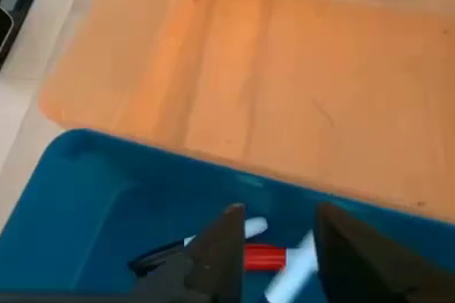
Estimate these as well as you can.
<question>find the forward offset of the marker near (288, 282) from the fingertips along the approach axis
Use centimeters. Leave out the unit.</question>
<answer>7.7</answer>
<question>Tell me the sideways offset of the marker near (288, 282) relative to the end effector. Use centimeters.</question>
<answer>right 1.7</answer>
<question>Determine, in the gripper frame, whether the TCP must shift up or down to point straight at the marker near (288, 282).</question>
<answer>down</answer>
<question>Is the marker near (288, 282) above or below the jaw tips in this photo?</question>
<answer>below</answer>
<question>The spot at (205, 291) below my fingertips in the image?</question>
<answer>yes</answer>
